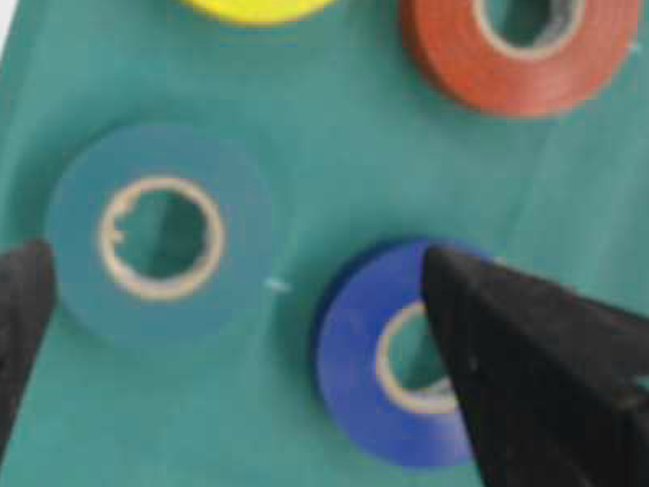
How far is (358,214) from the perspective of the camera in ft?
1.158

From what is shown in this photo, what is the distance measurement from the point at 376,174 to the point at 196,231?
0.064 meters

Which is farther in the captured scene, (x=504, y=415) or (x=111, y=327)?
(x=111, y=327)

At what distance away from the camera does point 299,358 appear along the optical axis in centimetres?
35.5

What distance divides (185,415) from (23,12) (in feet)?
0.467

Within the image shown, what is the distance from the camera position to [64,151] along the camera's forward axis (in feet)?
1.074

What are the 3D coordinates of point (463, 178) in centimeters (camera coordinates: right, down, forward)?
(4.7, -2.2, 36.0)

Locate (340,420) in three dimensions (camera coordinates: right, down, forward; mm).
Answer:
(5, 58, 343)

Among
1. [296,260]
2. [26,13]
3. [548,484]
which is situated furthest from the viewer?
[296,260]

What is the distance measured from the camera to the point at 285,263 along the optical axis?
0.349 meters

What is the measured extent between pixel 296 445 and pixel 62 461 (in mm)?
79

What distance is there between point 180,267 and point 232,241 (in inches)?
0.97

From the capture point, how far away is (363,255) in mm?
350

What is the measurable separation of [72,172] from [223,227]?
0.163 feet

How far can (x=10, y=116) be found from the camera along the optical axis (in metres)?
0.322

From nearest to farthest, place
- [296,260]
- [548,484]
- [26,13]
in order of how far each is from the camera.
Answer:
1. [548,484]
2. [26,13]
3. [296,260]

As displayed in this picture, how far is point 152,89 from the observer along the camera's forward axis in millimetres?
332

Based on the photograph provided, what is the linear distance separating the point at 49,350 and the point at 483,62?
0.168m

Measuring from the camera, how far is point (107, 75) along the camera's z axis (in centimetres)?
32.8

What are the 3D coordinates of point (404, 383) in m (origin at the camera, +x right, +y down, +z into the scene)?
(0.027, 0.048, 0.364)

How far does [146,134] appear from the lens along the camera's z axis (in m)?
0.319

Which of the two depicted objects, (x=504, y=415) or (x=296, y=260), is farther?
(x=296, y=260)
